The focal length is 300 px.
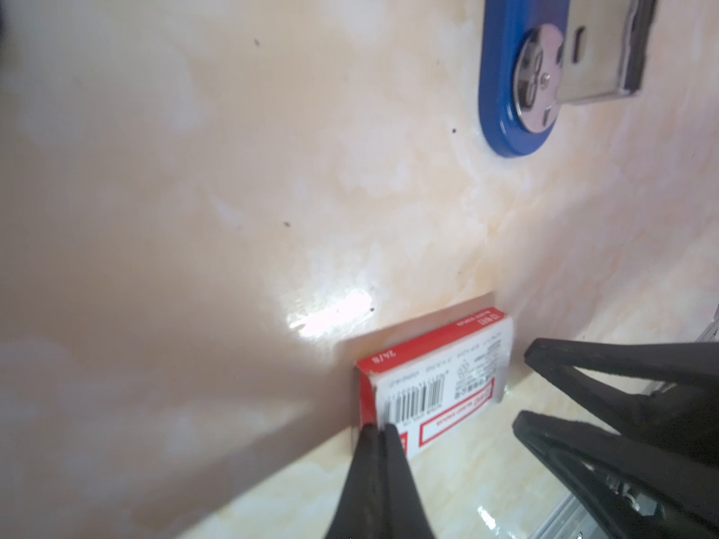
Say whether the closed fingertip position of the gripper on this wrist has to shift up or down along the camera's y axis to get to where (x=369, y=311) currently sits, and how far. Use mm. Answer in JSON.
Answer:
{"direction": "up", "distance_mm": 39}

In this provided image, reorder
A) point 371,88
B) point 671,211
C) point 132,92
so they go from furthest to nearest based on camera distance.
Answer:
point 671,211 > point 371,88 > point 132,92

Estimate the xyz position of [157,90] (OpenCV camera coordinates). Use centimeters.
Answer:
(-3.7, -3.1, 5.8)

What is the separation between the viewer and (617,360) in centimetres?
11.7

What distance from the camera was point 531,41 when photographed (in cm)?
8.6

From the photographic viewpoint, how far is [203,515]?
0.08 m

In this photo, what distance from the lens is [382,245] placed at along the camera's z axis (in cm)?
9.1

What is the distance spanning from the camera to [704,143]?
0.21 m

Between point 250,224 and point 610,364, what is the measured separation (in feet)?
0.47

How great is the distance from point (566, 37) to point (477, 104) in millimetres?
26

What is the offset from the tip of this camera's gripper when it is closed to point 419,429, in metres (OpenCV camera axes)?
(0.016, 0.001, 0.010)

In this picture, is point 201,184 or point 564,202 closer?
point 201,184

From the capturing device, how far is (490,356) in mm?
115

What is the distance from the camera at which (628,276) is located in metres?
0.20

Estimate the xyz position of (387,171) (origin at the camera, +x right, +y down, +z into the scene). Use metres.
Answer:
(0.008, -0.026, 0.085)

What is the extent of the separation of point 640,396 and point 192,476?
188 millimetres

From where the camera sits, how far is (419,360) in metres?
0.10

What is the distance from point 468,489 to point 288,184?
0.17m

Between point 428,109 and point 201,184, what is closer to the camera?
point 201,184

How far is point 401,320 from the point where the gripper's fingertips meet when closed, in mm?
37

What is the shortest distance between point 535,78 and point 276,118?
0.262 ft

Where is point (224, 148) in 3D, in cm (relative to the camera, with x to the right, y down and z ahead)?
(-2.8, -2.4, 6.5)

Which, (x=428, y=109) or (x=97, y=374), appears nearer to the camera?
(x=97, y=374)

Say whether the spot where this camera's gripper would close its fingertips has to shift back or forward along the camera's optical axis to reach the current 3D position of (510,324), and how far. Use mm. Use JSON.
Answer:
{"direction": "forward", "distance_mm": 25}

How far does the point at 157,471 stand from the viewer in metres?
0.08

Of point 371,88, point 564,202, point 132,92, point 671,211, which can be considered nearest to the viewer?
point 132,92
